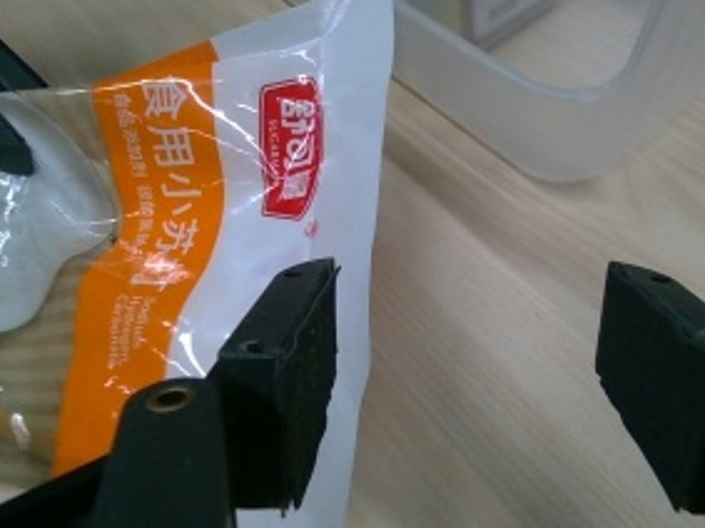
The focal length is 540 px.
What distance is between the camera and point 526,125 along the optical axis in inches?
6.50

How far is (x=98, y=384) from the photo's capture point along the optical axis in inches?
6.56

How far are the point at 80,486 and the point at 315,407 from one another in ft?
0.105

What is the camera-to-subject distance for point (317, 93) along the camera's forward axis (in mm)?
164

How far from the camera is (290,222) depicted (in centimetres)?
16.4

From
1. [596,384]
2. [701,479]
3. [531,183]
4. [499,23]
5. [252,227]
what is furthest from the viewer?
[499,23]

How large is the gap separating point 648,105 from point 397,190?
0.297 feet

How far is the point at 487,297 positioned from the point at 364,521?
0.075m

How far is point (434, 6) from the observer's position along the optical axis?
198 mm

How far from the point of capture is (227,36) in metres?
0.172

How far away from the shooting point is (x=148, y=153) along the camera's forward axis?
0.177 meters

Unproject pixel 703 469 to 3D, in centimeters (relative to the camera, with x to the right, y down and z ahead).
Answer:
(4.7, 2.8, 6.7)

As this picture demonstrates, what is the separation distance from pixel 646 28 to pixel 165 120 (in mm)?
137

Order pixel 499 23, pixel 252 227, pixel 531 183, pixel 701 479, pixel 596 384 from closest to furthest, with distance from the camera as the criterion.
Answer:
pixel 701 479 < pixel 596 384 < pixel 252 227 < pixel 531 183 < pixel 499 23

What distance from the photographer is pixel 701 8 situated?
13.4 centimetres

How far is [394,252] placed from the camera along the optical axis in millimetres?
189

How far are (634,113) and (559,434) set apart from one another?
0.099 metres

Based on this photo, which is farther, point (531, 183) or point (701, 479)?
point (531, 183)

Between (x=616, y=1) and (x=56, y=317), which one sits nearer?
(x=56, y=317)

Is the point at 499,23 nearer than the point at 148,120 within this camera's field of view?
No

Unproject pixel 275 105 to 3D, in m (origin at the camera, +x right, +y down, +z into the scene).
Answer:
(-0.023, -0.048, 0.167)

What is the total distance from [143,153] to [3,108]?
1.87 inches

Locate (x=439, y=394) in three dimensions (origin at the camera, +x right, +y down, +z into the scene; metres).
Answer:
(0.026, 0.039, 0.159)
